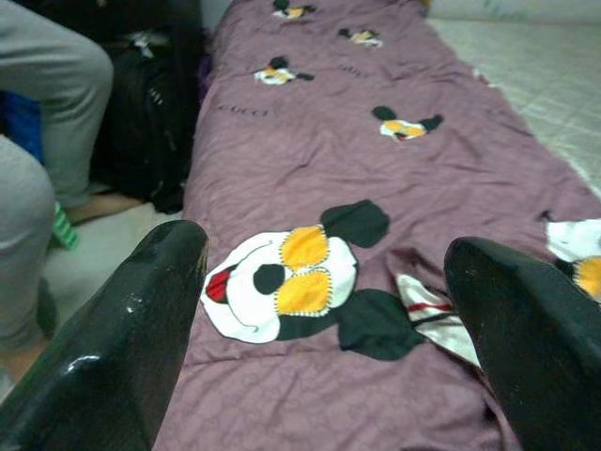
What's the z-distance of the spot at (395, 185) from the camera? 23.5 in
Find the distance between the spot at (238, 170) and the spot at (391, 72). 19.9 in
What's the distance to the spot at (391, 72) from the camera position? 35.7 in
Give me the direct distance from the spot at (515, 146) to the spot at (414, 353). 19.9 in
